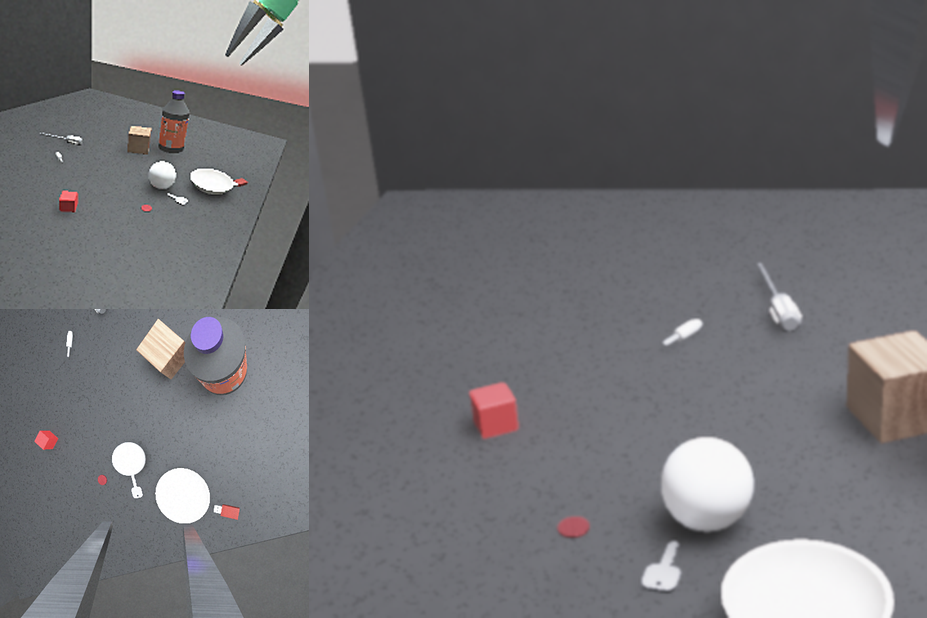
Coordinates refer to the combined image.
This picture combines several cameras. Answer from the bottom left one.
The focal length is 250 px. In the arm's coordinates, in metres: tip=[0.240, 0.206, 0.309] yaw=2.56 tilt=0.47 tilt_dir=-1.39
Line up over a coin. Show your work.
Coin: at (102, 480)
Where the gripper would land: (210, 471)
Offset right in the picture ≈ -0.205 m
Offset up in the picture ≈ -0.033 m
Picture right, in the arm's axes = (cos(yaw), sin(yaw)) = (cos(2.56), sin(2.56)) = (-0.836, 0.549)
Picture up, in the arm's axes = (-sin(yaw), cos(yaw)) = (-0.549, -0.836)
Move = offset right × picture right + offset up × picture up = -0.205 × (-0.836, 0.549) + (-0.033) × (-0.549, -0.836) = (0.189, -0.085) m
Target = tip + move = (0.240, 0.206) + (0.189, -0.085) = (0.429, 0.121) m
Length of the move = √(0.189² + (-0.085)²) = 0.207 m
Lined up to begin with (within 0.02 m)? 0.207 ≥ 0.02, so no
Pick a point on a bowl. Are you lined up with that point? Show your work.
Bowl: at (182, 495)
Where the gripper would land: (210, 471)
Offset right in the picture ≈ -0.045 m
Offset up in the picture ≈ -0.045 m
Picture right, in the arm's axes = (cos(yaw), sin(yaw)) = (cos(2.56), sin(2.56)) = (-0.836, 0.549)
Picture up, in the arm's axes = (-sin(yaw), cos(yaw)) = (-0.549, -0.836)
Move = offset right × picture right + offset up × picture up = -0.045 × (-0.836, 0.549) + (-0.045) × (-0.549, -0.836) = (0.062, 0.013) m
Target = tip + move = (0.240, 0.206) + (0.062, 0.013) = (0.302, 0.219) m
Length of the move = √(0.062² + 0.013²) = 0.063 m
Lined up (within 0.02 m)? 0.063 ≥ 0.02, so no
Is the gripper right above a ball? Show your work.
Ball: at (128, 458)
Where the gripper would land: (210, 471)
Offset right in the picture ≈ -0.122 m
Offset up in the picture ≈ 0.018 m
Picture right, in the arm's axes = (cos(yaw), sin(yaw)) = (cos(2.56), sin(2.56)) = (-0.836, 0.549)
Picture up, in the arm's axes = (-sin(yaw), cos(yaw)) = (-0.549, -0.836)
Move = offset right × picture right + offset up × picture up = -0.122 × (-0.836, 0.549) + 0.018 × (-0.549, -0.836) = (0.092, -0.082) m
Target = tip + move = (0.240, 0.206) + (0.092, -0.082) = (0.332, 0.124) m
Length of the move = √(0.092² + (-0.082)²) = 0.123 m
Lined up (within 0.02 m)? 0.123 ≥ 0.02, so no
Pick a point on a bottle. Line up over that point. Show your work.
Bottle: at (217, 354)
Where the gripper would land: (210, 471)
Offset right in the picture ≈ 0.019 m
Offset up in the picture ≈ 0.142 m
Picture right, in the arm's axes = (cos(yaw), sin(yaw)) = (cos(2.56), sin(2.56)) = (-0.836, 0.549)
Picture up, in the arm's axes = (-sin(yaw), cos(yaw)) = (-0.549, -0.836)
Move = offset right × picture right + offset up × picture up = 0.019 × (-0.836, 0.549) + 0.142 × (-0.549, -0.836) = (-0.094, -0.108) m
Target = tip + move = (0.240, 0.206) + (-0.094, -0.108) = (0.146, 0.098) m
Length of the move = √((-0.094)² + (-0.108)²) = 0.143 m
Lined up to begin with (within 0.02 m)? 0.143 ≥ 0.02, so no
